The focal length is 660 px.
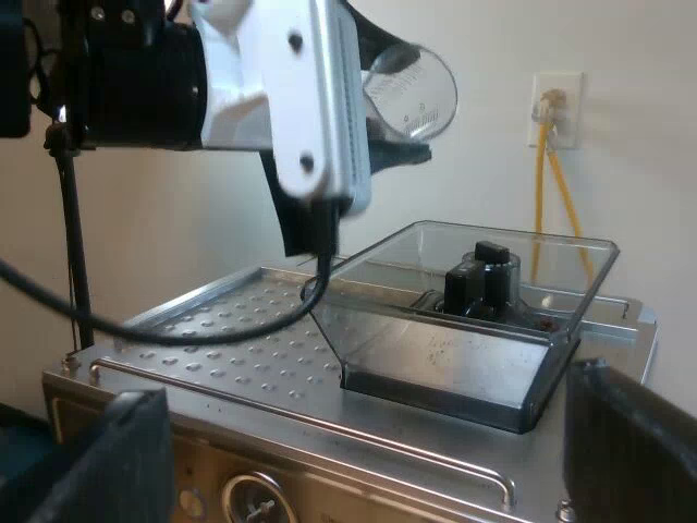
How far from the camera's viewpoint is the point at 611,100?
108.0cm

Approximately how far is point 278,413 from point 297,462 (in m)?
0.03

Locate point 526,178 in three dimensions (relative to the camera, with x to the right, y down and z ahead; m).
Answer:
(0.295, -0.168, 1.170)

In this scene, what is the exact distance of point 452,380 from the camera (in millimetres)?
314

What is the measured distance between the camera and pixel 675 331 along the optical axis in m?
1.12

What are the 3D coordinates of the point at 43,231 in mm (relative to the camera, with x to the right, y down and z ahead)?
(-863, -116, 1837)

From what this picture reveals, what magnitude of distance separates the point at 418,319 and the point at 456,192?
0.95 metres

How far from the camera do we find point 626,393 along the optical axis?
93mm

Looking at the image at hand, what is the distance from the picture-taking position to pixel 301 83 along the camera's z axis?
0.25 meters

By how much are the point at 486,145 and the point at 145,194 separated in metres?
0.83

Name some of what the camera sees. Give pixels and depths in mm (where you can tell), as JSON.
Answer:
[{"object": "yellow cable", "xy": [541, 185]}, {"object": "glass", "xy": [416, 93]}, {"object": "round gauge", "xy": [256, 502], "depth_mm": 319}, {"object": "rail", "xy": [328, 429], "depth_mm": 305}]

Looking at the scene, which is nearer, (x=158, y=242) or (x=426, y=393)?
(x=426, y=393)

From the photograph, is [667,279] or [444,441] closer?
[444,441]

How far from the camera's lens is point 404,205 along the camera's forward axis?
50.70 inches

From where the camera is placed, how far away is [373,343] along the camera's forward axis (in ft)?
1.08

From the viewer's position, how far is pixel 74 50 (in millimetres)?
280

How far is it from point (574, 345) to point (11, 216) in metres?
1.87

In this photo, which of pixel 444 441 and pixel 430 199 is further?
pixel 430 199
